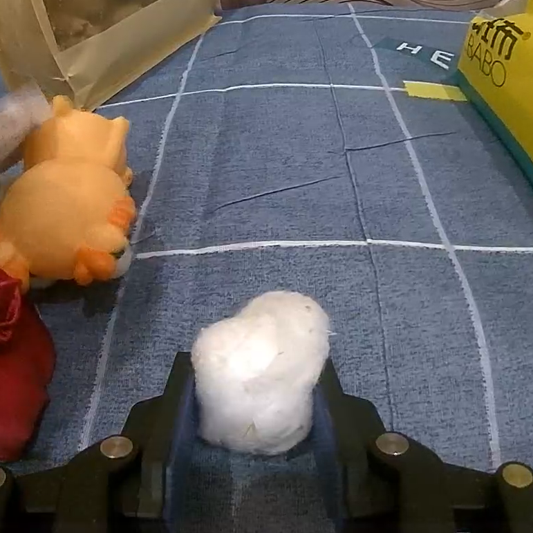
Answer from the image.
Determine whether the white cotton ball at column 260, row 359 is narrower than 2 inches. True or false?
true

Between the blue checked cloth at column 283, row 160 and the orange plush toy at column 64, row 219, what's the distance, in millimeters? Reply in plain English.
Straight-line distance, the blue checked cloth at column 283, row 160 to the orange plush toy at column 64, row 219: 102 millimeters.

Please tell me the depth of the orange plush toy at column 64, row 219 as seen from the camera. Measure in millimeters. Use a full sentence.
Measured from the camera, the orange plush toy at column 64, row 219 is 129 millimeters away.

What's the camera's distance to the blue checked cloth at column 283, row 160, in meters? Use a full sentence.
From the lens, the blue checked cloth at column 283, row 160 is about 0.190 meters away.

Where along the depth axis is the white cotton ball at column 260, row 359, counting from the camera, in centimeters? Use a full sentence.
The white cotton ball at column 260, row 359 sits 10.1 centimeters from the camera.

